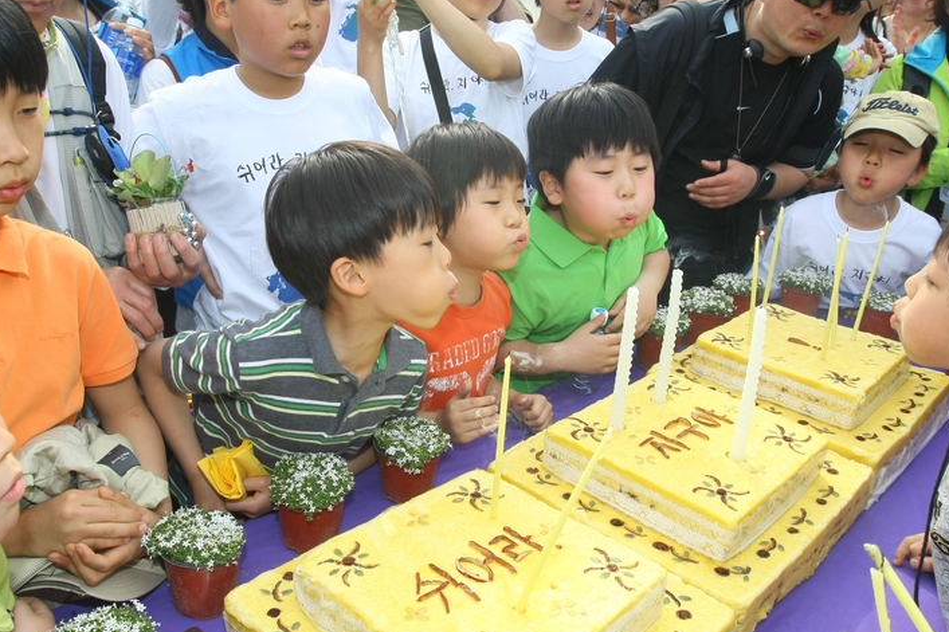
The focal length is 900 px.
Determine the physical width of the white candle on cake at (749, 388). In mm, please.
17 millimetres.
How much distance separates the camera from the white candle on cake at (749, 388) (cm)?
108.3 centimetres.
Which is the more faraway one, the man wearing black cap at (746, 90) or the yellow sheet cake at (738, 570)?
The man wearing black cap.
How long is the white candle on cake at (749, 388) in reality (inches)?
7.4 inches.
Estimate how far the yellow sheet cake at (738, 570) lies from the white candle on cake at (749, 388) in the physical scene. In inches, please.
8.4 inches.
